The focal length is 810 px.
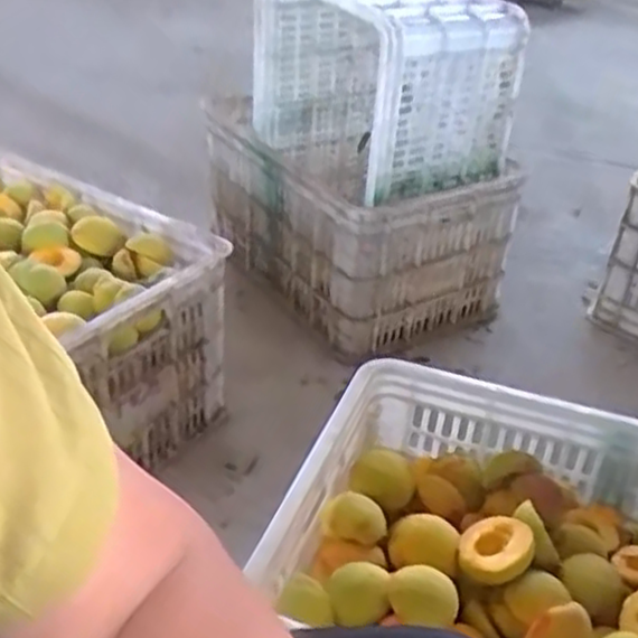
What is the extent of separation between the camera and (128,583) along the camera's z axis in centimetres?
33.0

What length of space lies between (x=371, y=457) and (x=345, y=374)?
1.717 feet

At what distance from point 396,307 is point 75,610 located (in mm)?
1022

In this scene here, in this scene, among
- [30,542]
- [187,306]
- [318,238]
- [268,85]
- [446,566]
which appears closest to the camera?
[30,542]

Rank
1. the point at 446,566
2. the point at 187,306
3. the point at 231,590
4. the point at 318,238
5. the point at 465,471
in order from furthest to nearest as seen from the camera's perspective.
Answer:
1. the point at 318,238
2. the point at 187,306
3. the point at 465,471
4. the point at 446,566
5. the point at 231,590

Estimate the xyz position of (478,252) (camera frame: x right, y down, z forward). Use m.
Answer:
(0.269, -0.112, 1.364)

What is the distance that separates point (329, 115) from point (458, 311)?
0.454 metres

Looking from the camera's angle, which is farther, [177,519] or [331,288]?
[331,288]

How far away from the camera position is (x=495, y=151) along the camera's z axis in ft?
4.292

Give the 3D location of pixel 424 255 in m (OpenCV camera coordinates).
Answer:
(0.172, -0.103, 1.315)

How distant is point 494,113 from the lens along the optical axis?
50.88 inches

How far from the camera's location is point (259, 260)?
1.518m

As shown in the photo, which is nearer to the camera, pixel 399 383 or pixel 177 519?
pixel 177 519

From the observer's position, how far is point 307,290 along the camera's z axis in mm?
1394

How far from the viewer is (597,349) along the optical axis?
1.392m

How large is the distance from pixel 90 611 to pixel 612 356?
1.203 metres

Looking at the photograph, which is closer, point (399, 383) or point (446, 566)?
point (446, 566)

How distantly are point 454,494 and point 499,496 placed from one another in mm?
51

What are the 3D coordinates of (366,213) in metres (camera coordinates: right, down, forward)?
(0.070, -0.156, 1.202)

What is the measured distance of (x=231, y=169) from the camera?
1.554 meters

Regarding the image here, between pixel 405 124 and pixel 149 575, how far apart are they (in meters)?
0.968

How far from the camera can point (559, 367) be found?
55.43 inches

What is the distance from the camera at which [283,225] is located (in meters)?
1.409
